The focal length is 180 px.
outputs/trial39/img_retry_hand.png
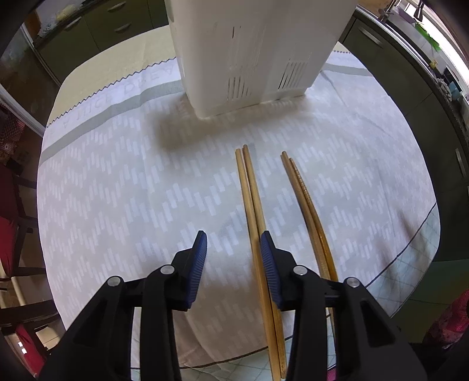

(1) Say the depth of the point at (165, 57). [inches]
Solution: Roughly 7.4 inches.
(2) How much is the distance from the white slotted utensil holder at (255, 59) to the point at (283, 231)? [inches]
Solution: About 5.4 inches.
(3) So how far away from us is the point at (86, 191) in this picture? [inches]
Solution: Approximately 5.5 inches.
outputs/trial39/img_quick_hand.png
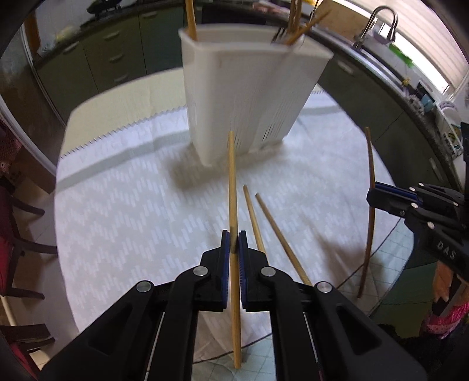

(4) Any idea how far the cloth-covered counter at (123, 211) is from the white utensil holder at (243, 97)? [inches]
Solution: My estimate is 7.3 inches.
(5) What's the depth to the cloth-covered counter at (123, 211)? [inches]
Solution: It's roughly 7.6 inches from the lens.
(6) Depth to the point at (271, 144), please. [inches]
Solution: Depth: 10.0 inches.
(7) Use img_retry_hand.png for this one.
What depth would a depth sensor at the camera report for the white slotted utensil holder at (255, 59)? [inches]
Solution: It's about 4.2 inches away.
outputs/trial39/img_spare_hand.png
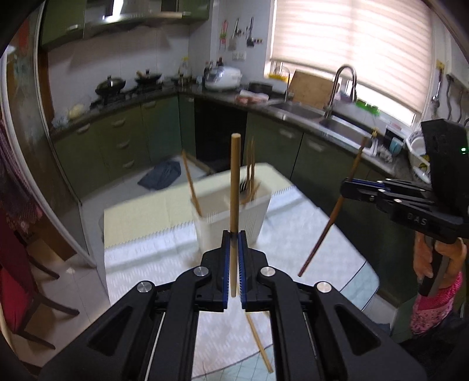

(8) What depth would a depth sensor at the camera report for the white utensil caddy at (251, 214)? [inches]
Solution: That's 12.7 inches.
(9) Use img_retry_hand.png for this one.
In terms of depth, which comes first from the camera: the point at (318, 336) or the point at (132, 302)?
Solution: Should be the point at (318, 336).
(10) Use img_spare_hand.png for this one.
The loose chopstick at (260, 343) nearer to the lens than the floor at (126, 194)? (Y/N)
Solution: Y.
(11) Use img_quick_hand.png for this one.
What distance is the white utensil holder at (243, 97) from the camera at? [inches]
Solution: About 5.6 inches from the camera.
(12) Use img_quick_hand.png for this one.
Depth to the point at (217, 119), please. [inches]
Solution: It's about 6.2 inches away.
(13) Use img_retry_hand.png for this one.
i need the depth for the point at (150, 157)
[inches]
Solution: Estimated at 6.0 inches.
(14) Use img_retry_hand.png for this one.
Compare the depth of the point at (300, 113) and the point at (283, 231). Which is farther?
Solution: Looks like the point at (300, 113).
